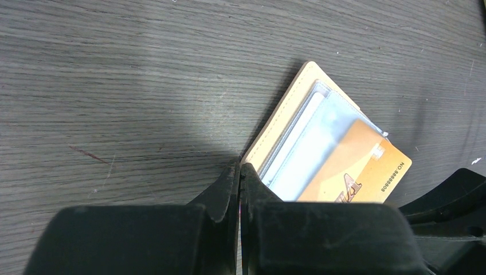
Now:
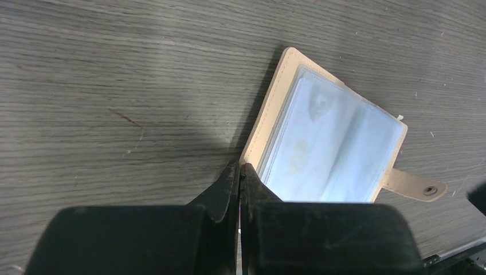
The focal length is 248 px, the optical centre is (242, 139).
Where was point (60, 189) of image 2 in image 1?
[13, 239]
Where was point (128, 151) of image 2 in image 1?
[94, 190]
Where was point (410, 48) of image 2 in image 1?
[392, 66]
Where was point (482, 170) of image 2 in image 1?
hidden
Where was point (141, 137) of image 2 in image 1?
[109, 174]
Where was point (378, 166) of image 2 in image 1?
hidden
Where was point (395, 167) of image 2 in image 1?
hidden
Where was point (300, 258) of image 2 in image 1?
on the gripper
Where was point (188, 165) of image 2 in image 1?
[163, 199]
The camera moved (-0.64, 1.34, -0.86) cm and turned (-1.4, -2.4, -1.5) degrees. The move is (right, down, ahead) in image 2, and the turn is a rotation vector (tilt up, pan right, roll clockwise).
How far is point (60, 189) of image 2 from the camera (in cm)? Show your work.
Same point in image 1: (13, 239)
Lens distortion: small
With the camera's turn undone = (13, 239) rotated by (1.4, 2.4, 1.5) degrees = (31, 223)
Disparity in y = 223 - 189 = 34 px
Pixels from centre = 223 - 139 = 84 px
Depth = (focal length * move down - pixels from centre * move ahead) / disparity = (248 * 1.34 - 84 * (-0.86)) / 34 = (332.32 - (-72.24)) / 34 = 404.56 / 34 = 11.9 cm
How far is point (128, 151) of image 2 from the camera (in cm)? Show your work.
Same point in image 1: (94, 190)
Lens distortion: small
With the camera's turn undone = (94, 190) rotated by (1.4, 2.4, 1.5) degrees = (107, 179)
Disparity in y = 179 - 151 = 28 px
Pixels from centre = 179 - 139 = 40 px
Depth = (focal length * move down - pixels from centre * move ahead) / disparity = (248 * 1.34 - 40 * (-0.86)) / 28 = (332.32 - (-34.4)) / 28 = 366.72 / 28 = 13.1 cm
